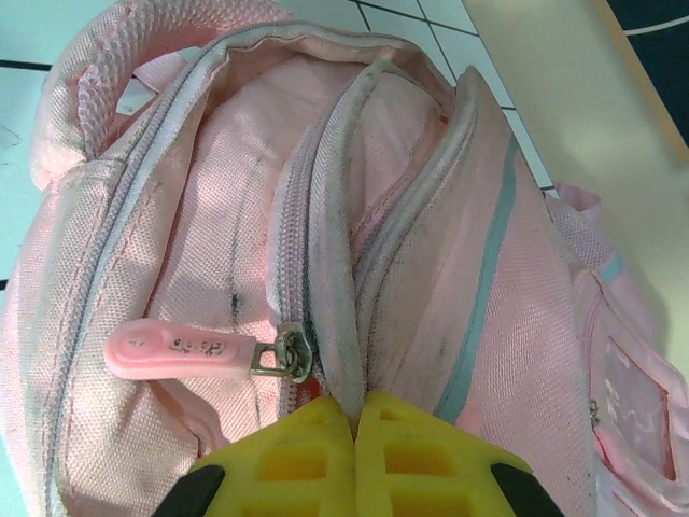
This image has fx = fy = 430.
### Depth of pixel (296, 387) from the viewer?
93 mm

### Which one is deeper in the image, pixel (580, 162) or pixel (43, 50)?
pixel (580, 162)

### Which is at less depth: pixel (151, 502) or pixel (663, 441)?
pixel (151, 502)

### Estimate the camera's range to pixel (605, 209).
455 mm

